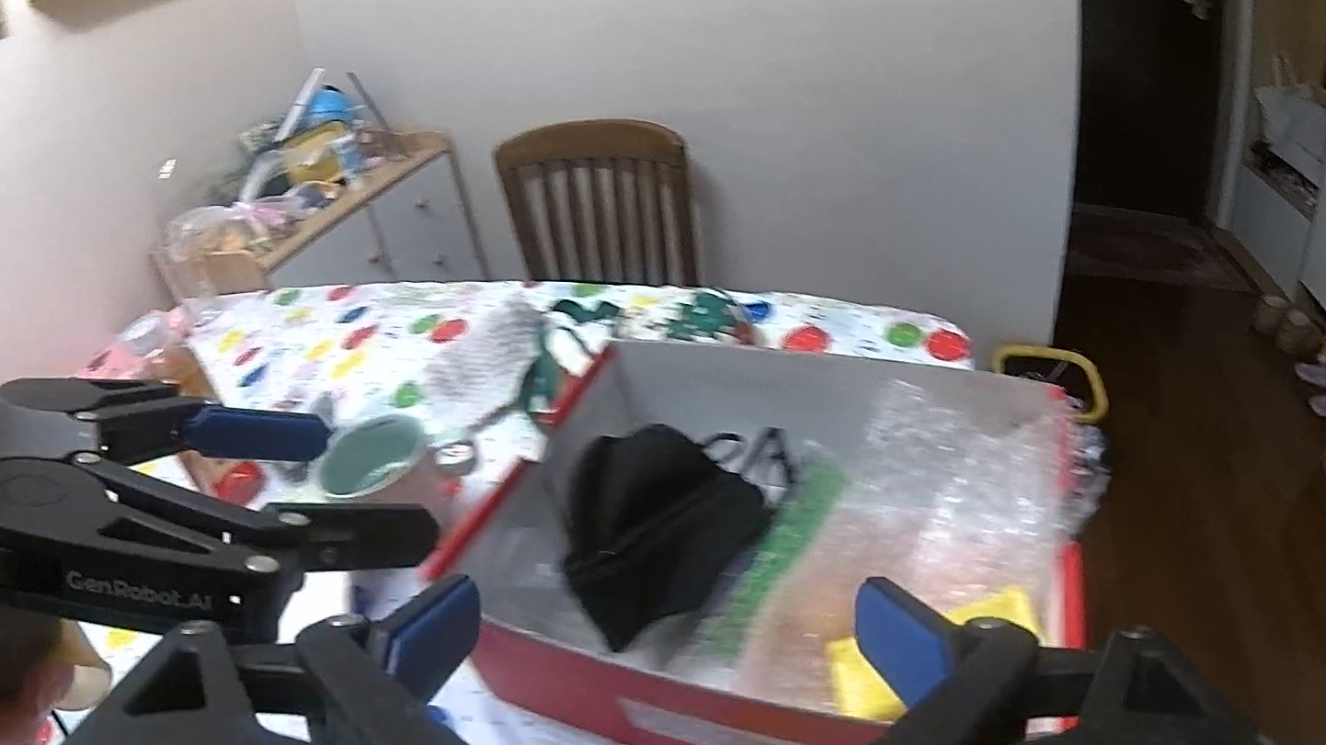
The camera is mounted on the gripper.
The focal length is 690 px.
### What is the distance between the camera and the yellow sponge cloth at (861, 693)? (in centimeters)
That's 26.7cm.

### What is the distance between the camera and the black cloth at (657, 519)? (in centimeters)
That's 35.1cm.

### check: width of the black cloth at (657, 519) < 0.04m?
nope

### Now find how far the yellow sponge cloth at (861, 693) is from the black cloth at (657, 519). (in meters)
Approximately 0.137m.

